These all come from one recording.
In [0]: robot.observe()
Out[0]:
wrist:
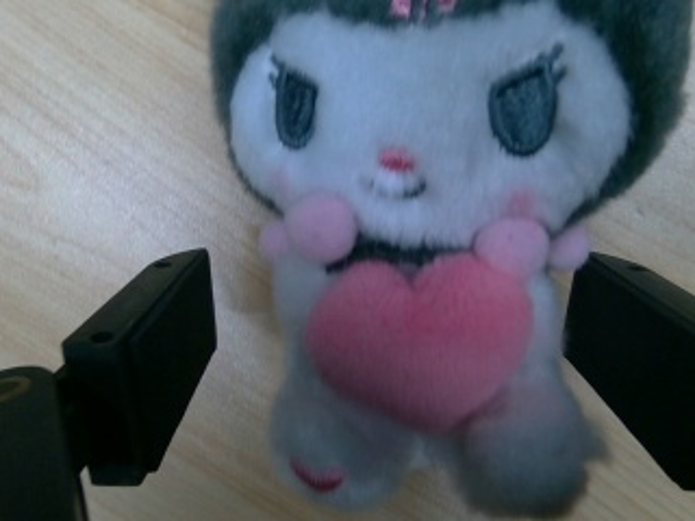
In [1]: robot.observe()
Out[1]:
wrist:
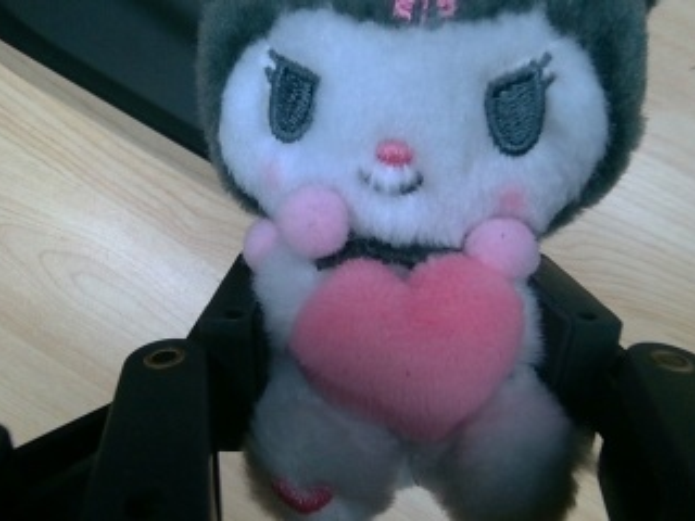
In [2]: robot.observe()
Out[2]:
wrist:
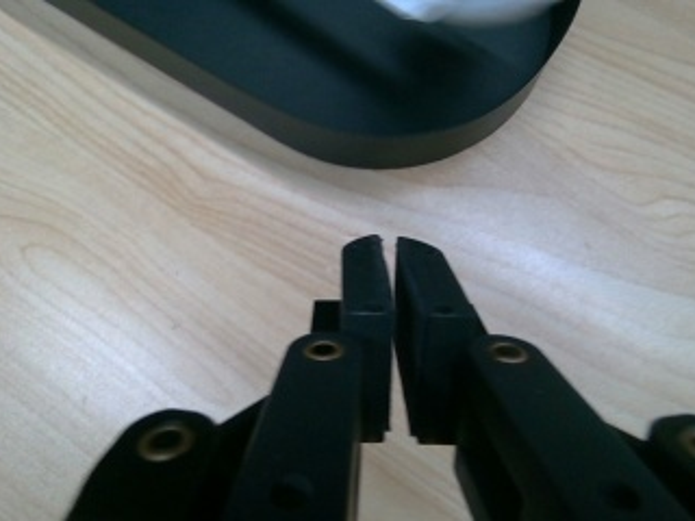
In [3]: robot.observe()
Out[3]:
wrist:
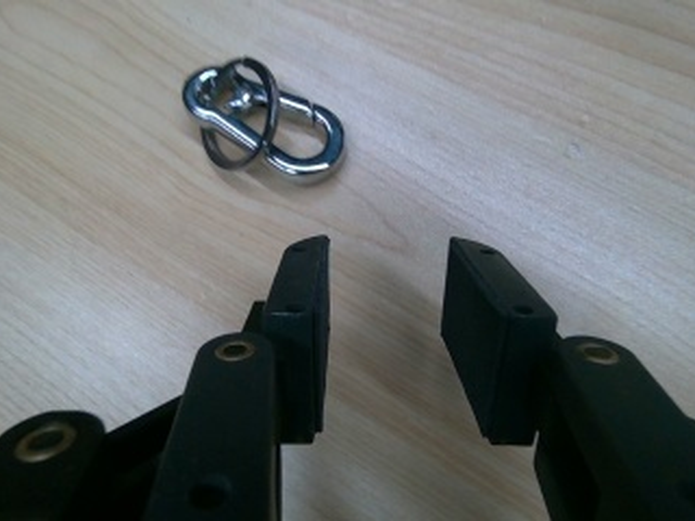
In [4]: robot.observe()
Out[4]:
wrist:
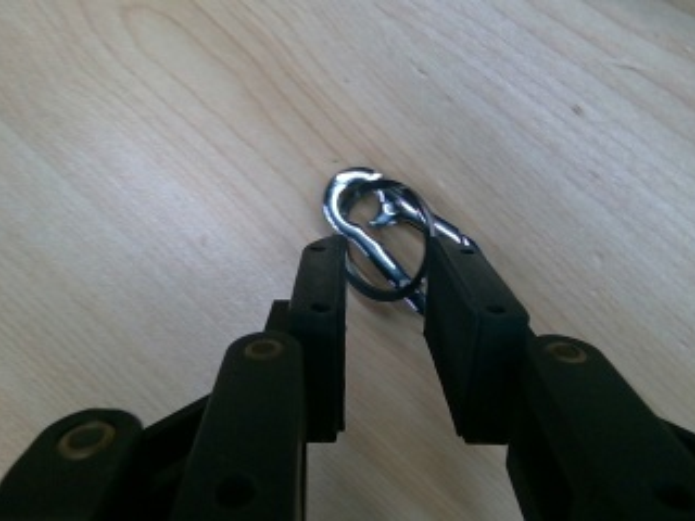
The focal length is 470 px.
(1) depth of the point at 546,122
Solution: 12.0cm
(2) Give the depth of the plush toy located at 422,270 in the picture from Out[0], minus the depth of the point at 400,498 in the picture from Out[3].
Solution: -3.6cm
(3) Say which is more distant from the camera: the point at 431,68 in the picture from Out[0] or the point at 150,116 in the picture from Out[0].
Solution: The point at 150,116 in the picture from Out[0]
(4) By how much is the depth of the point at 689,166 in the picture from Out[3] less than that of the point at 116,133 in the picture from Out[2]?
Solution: 7.1cm
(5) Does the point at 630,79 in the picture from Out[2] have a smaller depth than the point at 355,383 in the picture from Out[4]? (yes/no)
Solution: No
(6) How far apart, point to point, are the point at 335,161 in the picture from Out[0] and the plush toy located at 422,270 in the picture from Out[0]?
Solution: 2.2cm
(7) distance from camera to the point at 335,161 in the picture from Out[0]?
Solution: 7.6cm
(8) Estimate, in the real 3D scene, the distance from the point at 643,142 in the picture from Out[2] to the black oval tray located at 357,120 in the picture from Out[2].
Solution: 11.9cm
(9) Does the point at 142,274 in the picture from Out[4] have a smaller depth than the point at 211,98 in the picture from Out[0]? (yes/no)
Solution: No
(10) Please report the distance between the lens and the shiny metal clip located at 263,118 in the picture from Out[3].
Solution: 13.6cm
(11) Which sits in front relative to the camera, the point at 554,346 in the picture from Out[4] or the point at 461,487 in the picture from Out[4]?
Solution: The point at 554,346 in the picture from Out[4]
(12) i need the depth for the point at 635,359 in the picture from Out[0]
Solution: 7.6cm
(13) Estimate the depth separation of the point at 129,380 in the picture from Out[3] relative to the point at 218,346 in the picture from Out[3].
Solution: 5.2cm
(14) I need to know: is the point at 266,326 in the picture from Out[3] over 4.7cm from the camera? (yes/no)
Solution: Yes
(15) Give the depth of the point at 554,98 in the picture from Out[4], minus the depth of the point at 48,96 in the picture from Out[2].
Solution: -8.2cm
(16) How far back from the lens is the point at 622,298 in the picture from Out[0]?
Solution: 7.9cm
